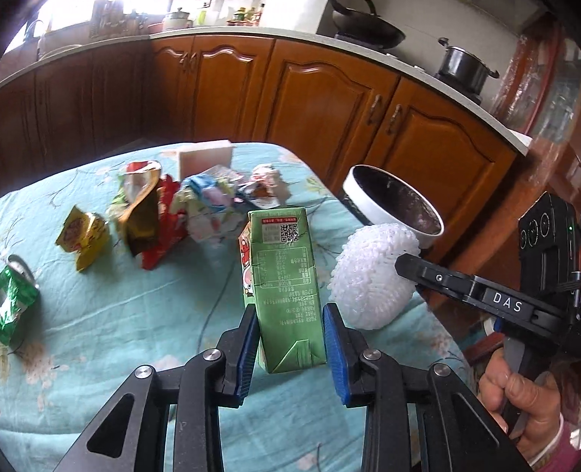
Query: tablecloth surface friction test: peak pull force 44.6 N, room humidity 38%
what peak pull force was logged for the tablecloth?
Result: The logged peak pull force was 44.6 N.
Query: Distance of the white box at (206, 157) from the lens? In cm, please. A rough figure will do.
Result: 28
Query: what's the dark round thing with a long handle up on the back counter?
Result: It's a frying pan.
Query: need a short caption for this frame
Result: Gripper over a cluttered kitchen table
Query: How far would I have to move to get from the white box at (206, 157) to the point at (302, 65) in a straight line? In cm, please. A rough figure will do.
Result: 60
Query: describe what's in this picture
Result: Black gripper fingers are at a green box on a blue-covered table with shiny snack packets, a white puffy item and a bowl, while a hand holds a black tool at the right and wooden cabinets stand behind.
